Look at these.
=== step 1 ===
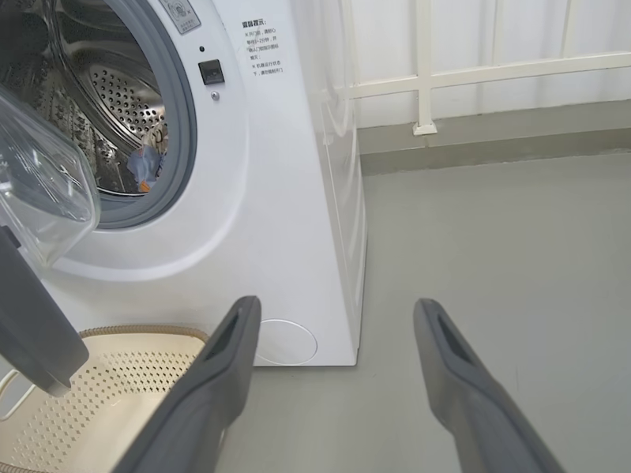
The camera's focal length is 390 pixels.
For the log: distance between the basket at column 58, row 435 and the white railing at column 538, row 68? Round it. about 136 cm
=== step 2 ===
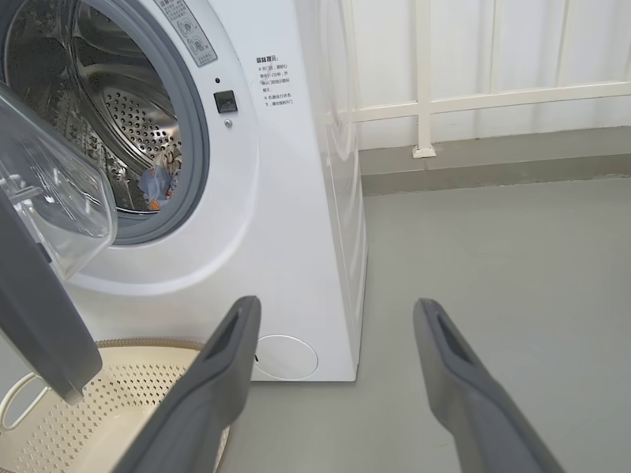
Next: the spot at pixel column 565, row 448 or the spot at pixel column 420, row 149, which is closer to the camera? the spot at pixel column 565, row 448
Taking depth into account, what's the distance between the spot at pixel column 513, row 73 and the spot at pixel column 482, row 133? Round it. about 21 cm
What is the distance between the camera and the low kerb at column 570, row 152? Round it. about 112 cm
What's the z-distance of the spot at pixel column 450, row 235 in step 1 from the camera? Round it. about 87 cm
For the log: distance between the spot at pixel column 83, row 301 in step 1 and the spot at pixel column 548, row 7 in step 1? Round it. about 129 cm
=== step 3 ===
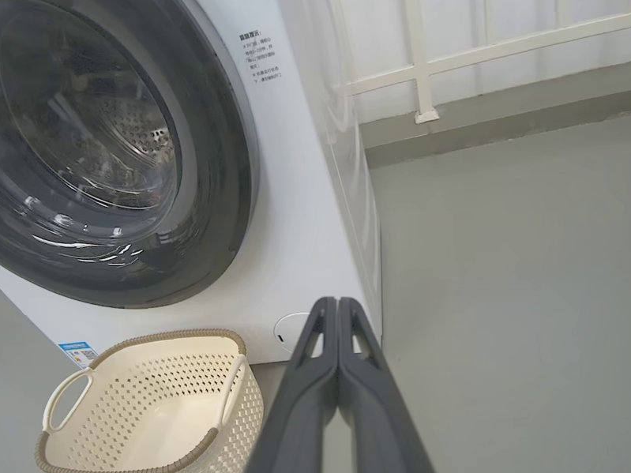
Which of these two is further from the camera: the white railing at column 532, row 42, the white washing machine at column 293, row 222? the white railing
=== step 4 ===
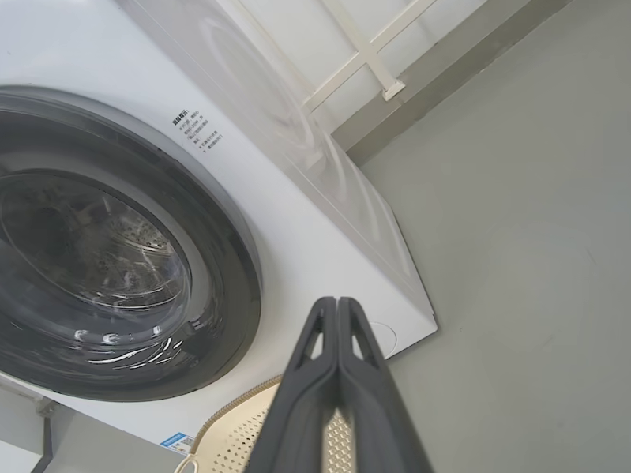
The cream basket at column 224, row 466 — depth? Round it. about 66 cm
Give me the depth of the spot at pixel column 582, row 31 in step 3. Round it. about 104 cm
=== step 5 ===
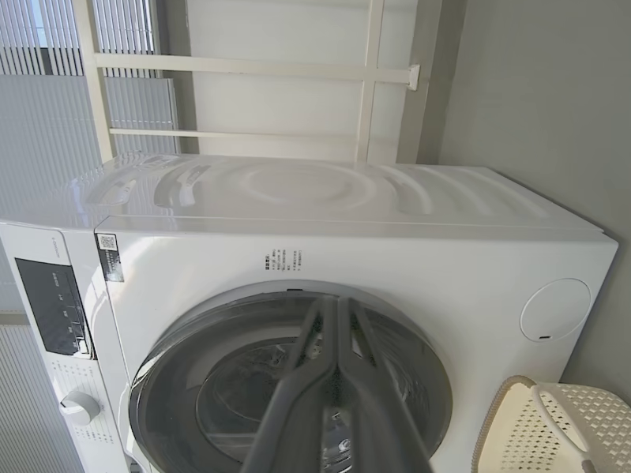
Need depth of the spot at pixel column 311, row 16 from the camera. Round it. about 110 cm
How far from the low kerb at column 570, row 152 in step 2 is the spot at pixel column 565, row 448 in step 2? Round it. about 93 cm
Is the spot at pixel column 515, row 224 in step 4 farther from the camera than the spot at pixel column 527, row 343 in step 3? yes
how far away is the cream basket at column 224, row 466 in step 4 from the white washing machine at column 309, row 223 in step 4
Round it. about 47 cm
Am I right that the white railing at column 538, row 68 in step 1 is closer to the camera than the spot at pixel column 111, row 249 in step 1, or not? no
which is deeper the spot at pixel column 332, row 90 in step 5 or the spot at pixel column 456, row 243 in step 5 the spot at pixel column 332, row 90 in step 5
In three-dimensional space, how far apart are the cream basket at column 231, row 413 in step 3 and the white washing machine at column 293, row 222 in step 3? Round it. about 24 cm
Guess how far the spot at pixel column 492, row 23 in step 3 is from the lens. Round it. about 108 cm
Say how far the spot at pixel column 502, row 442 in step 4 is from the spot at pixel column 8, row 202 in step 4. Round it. about 67 cm
